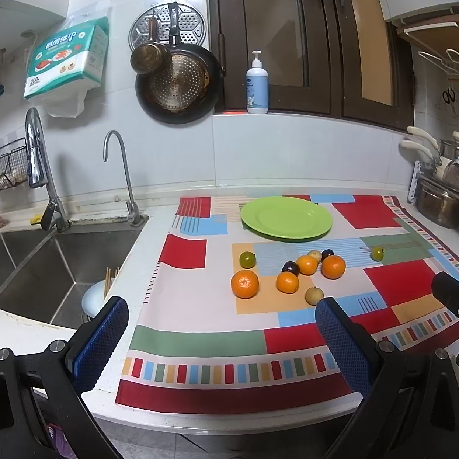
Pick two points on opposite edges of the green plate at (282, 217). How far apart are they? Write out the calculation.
True size ≈ 21.9 cm
Opposite edges: (240, 213), (332, 221)
Size in the image = √((332 − 240)² + (221 − 213)²) = 92 px
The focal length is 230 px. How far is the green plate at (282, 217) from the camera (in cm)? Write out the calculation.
Depth = focal length × true size / size in the image = 230 × 21.9 / 92 = 54.8 cm
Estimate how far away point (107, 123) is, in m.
0.534
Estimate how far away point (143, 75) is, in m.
0.425
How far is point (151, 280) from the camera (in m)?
0.347
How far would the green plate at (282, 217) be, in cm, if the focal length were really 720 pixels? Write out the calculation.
Depth = focal length × true size / size in the image = 720 × 21.9 / 92 = 171.4 cm
